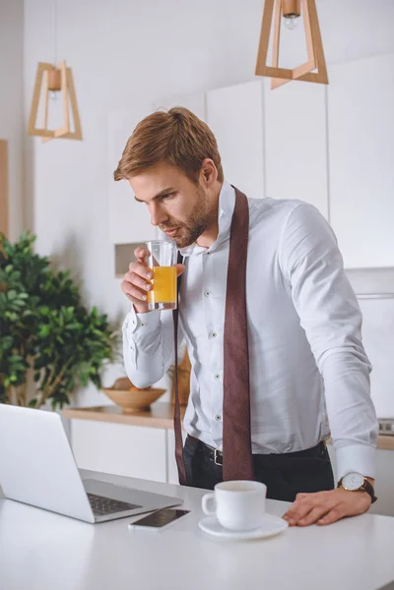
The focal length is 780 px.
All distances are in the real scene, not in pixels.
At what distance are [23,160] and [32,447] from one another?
4.06m

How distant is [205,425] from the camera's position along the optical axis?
2.00 metres

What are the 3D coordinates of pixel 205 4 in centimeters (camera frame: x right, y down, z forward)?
(5, -160, 431)

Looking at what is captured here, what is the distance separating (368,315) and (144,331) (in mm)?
1714

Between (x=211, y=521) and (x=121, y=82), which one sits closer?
(x=211, y=521)

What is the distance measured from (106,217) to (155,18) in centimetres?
120

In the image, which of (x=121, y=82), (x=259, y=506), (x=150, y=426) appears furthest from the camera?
(x=121, y=82)

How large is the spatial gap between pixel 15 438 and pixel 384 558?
76 cm

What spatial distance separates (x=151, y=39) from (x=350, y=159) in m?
1.83

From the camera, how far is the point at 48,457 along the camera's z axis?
1.48 m

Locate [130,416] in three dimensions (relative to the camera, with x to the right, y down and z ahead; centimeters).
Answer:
(-33, 60, 387)

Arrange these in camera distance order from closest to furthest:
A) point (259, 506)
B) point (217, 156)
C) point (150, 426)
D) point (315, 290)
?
point (259, 506)
point (315, 290)
point (217, 156)
point (150, 426)

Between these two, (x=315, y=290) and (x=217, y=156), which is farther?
(x=217, y=156)

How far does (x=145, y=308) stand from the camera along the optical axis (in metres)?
1.98

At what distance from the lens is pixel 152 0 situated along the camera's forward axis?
458 cm

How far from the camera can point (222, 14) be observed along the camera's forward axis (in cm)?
423

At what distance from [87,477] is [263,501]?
2.42 ft

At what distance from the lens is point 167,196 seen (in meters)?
1.96

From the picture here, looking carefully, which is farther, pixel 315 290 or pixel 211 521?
pixel 315 290

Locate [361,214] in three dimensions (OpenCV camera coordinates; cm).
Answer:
(68, -33, 325)

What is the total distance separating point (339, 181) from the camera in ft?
10.9

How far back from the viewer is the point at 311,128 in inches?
133

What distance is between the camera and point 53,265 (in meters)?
5.06
